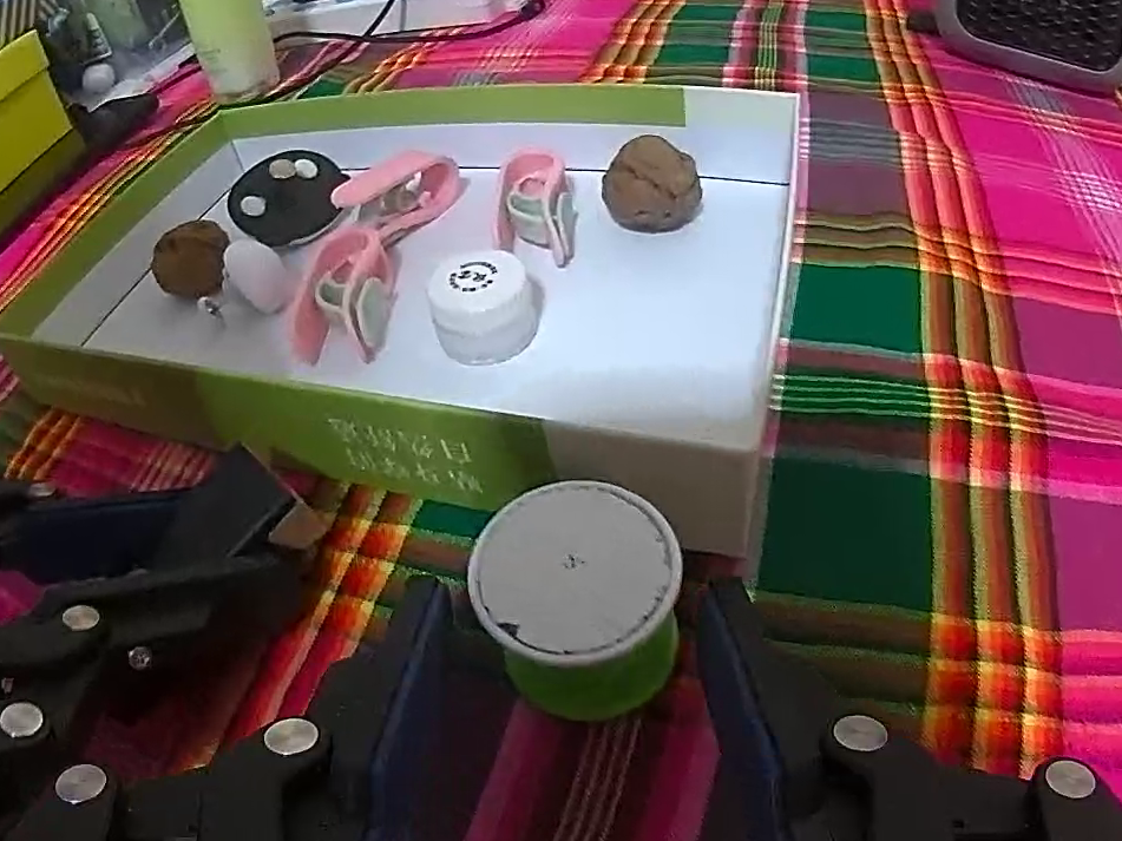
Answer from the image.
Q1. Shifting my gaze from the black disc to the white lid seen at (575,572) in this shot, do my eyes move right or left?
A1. right

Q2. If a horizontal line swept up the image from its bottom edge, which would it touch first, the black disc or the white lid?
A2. the white lid

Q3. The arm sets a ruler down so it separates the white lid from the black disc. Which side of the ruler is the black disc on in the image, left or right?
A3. left

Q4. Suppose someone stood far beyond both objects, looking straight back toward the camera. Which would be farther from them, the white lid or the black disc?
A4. the white lid

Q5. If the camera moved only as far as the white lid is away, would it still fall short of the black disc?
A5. yes

